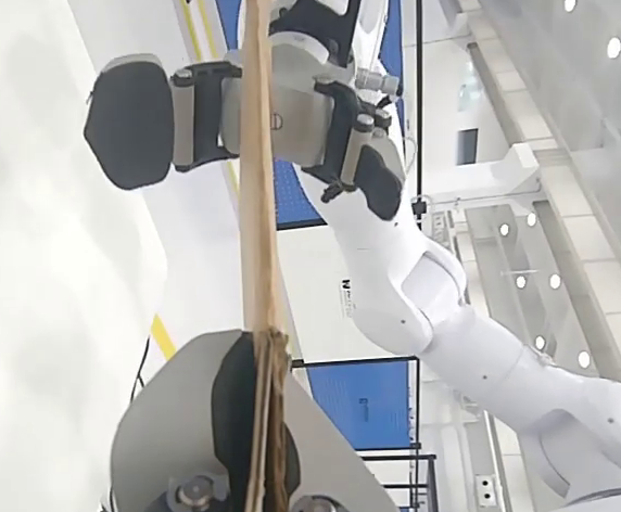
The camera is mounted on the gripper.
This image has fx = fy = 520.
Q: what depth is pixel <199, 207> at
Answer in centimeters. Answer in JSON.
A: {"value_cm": 276.8}
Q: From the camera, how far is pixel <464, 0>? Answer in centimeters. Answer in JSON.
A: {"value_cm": 701.7}
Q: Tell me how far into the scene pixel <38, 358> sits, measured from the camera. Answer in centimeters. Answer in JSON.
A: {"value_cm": 43.0}
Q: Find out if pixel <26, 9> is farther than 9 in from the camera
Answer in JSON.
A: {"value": true}
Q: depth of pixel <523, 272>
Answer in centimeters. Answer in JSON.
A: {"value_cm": 606.1}
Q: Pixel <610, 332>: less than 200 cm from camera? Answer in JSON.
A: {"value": false}
